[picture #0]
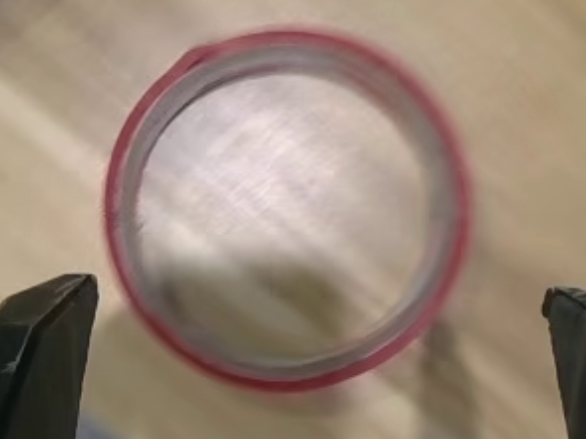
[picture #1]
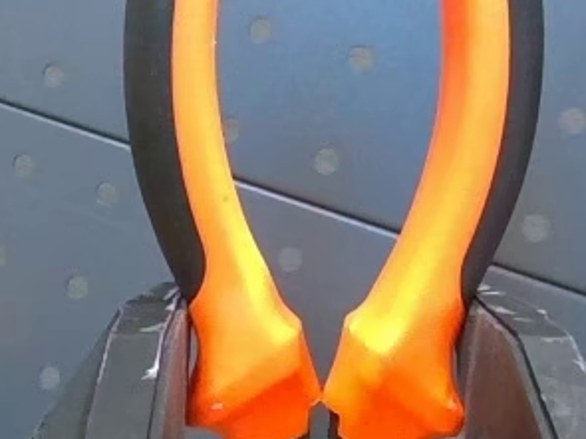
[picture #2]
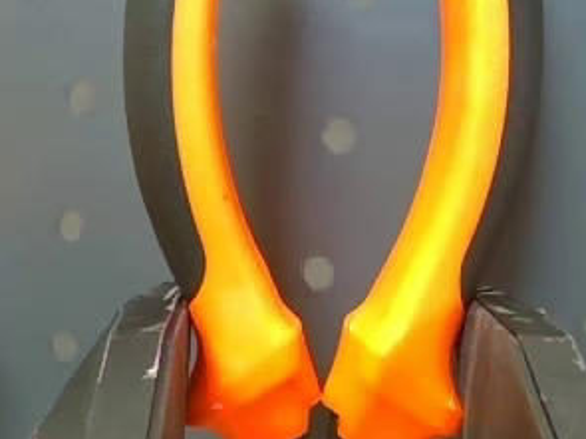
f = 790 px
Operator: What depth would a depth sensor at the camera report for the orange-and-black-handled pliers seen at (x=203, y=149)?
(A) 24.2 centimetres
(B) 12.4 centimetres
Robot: (B)
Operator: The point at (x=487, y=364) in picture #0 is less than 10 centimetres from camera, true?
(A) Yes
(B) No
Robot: (B)
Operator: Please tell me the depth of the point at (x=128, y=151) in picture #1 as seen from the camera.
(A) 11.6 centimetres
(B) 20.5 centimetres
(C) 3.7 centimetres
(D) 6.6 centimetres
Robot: (B)
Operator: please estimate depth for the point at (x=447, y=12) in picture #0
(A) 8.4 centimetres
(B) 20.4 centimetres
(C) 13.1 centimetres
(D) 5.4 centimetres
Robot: (B)
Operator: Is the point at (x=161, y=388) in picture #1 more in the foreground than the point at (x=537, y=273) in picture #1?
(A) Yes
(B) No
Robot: (A)
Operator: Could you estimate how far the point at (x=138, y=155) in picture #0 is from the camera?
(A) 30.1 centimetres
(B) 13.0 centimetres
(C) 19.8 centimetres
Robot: (C)
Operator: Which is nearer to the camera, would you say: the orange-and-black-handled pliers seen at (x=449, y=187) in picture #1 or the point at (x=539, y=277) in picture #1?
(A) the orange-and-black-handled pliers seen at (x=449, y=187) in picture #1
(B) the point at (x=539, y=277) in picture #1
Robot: (A)
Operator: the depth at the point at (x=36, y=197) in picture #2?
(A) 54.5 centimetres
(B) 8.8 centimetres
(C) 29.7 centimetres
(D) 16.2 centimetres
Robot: (D)
